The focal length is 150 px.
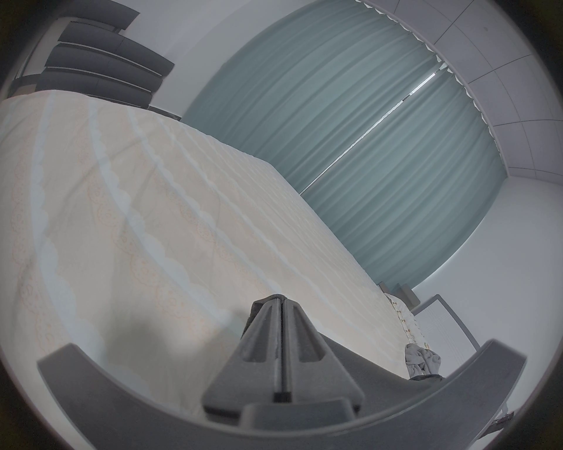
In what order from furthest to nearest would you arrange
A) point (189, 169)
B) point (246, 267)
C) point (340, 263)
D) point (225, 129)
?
point (225, 129), point (340, 263), point (189, 169), point (246, 267)

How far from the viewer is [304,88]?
3.552 feet

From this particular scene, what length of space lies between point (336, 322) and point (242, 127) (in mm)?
1608

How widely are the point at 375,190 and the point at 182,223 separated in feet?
4.814

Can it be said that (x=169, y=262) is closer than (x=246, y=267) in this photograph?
Yes

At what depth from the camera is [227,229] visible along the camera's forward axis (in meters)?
0.192

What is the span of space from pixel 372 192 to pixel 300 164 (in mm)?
701

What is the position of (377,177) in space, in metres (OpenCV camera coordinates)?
(0.860, -0.422, 1.180)

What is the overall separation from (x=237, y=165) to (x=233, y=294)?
1.328ft

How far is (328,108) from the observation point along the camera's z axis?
1.101m

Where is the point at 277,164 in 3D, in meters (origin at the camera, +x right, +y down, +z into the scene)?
(-0.033, -0.543, 1.314)

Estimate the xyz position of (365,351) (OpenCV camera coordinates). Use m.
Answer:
(0.169, 0.253, 0.225)

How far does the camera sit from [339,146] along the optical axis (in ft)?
3.861

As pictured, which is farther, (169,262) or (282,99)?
(282,99)

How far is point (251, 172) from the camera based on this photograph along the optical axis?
500mm

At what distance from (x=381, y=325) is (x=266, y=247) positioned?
54.8 centimetres

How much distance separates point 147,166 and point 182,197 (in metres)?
0.062

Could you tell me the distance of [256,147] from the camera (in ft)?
4.309

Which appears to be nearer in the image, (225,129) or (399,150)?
(399,150)

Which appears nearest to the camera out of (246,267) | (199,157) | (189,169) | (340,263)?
(246,267)

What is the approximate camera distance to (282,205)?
50.1 centimetres

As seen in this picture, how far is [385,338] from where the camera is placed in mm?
367

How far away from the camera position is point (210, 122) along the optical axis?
1.346 meters
